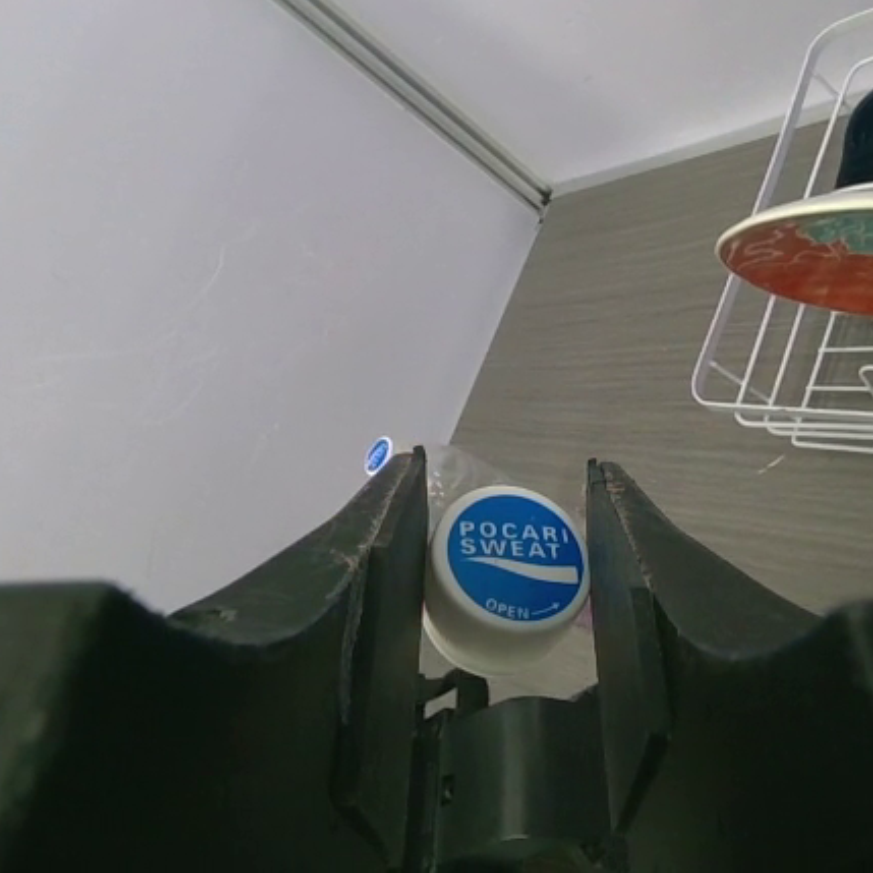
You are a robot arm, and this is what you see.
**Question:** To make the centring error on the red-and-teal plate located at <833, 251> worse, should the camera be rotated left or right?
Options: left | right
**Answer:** left

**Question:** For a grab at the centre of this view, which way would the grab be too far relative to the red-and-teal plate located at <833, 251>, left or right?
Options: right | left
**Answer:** left

